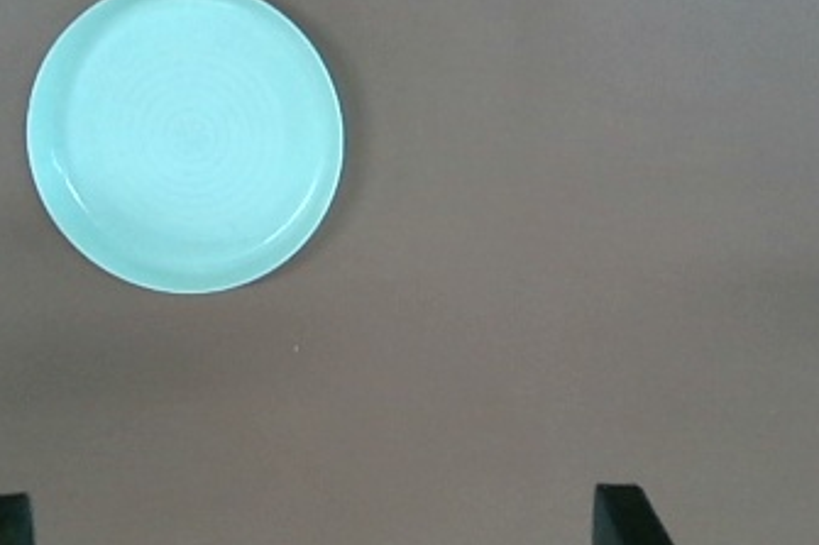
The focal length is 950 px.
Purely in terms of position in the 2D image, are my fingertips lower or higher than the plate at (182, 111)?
lower
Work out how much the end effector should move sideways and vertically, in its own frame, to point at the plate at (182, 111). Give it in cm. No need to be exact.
left by 11 / up by 5
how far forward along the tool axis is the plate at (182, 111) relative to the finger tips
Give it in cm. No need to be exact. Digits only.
40
